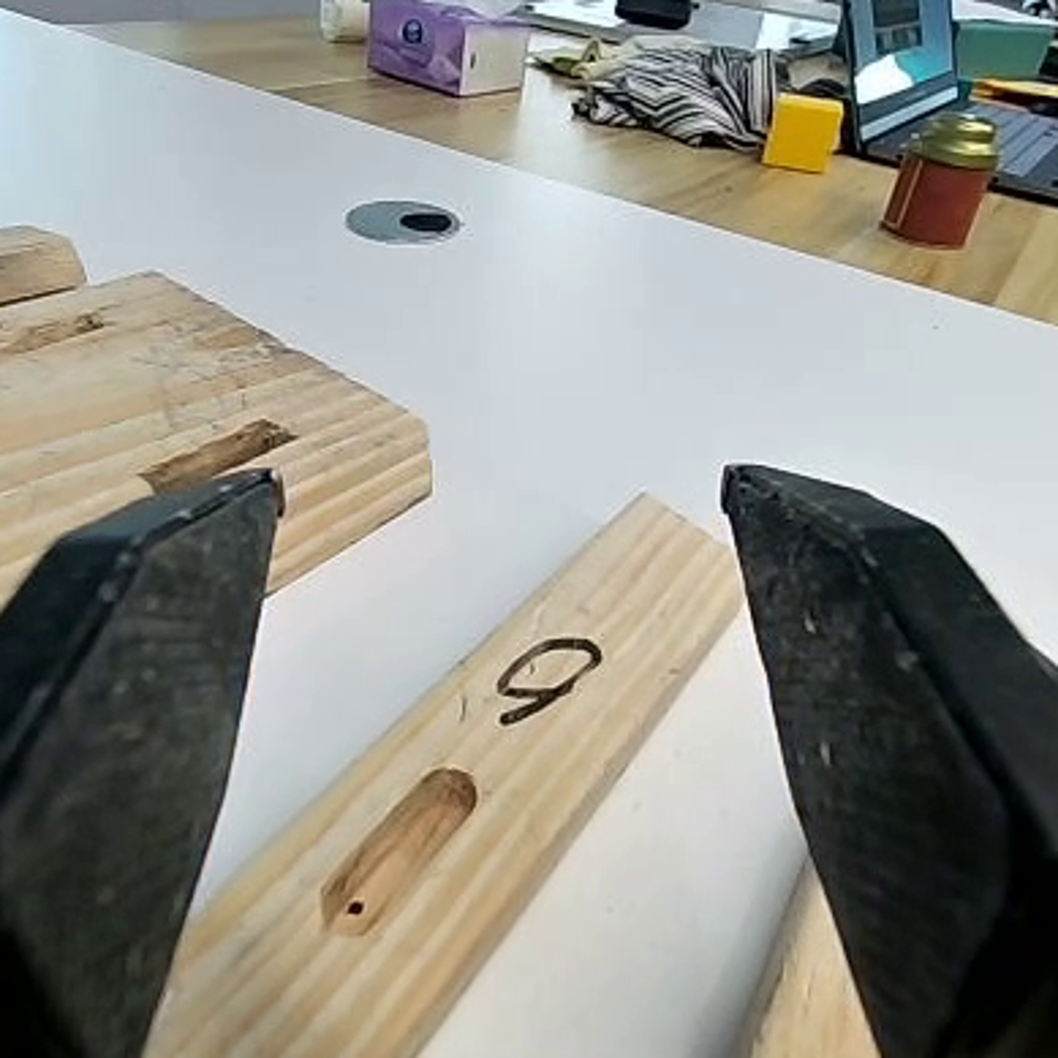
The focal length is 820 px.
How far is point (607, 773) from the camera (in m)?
0.150
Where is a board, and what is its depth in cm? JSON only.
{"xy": [319, 969], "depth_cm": 11.8}
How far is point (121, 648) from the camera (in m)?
0.064
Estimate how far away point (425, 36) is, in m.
0.761
